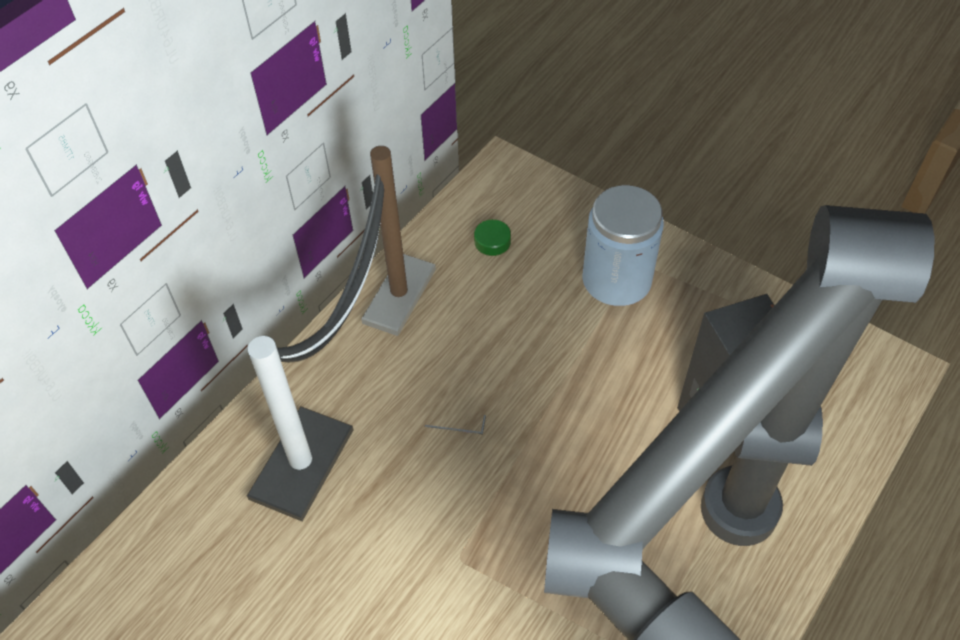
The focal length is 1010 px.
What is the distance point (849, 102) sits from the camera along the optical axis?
2426 mm

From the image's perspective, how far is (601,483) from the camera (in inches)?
45.26

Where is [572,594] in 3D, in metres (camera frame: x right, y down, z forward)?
(0.071, 0.210, 0.772)

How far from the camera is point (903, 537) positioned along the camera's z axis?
178.9 centimetres

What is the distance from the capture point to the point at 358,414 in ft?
3.96

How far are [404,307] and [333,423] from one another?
18.3cm

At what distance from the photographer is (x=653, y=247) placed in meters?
1.21

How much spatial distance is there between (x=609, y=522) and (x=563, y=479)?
0.40m

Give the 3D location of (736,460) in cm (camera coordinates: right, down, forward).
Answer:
(26.2, 14.4, 103.3)

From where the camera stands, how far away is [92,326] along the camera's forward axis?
1069 mm

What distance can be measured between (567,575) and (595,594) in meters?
0.03

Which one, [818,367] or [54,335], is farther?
[54,335]

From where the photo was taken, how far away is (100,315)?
1.07 m

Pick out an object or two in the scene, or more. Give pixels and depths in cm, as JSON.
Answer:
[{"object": "cylinder", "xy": [492, 237], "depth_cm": 133.6}]

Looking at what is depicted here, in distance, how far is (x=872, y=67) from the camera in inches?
98.25

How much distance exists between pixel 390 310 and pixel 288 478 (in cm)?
25.5

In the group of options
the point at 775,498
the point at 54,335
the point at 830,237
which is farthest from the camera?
the point at 775,498

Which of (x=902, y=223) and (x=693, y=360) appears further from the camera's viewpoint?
(x=693, y=360)
